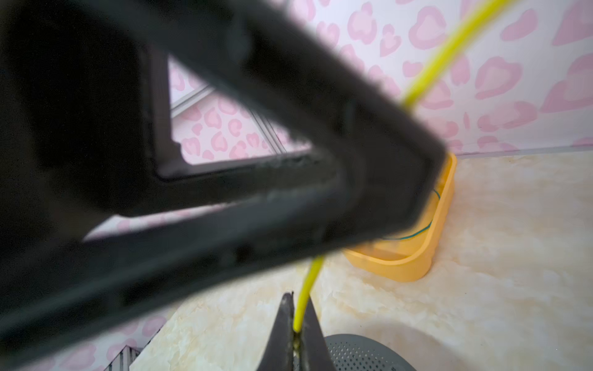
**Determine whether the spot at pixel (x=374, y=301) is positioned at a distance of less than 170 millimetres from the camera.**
No.

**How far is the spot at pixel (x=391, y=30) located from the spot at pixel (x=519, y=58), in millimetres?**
200 millimetres.

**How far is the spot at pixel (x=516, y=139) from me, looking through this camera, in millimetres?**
380 millimetres.

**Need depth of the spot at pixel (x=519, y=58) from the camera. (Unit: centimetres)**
31.7 centimetres.

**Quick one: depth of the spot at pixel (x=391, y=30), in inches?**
15.5 inches.

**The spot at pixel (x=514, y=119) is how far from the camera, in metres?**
0.364 metres.

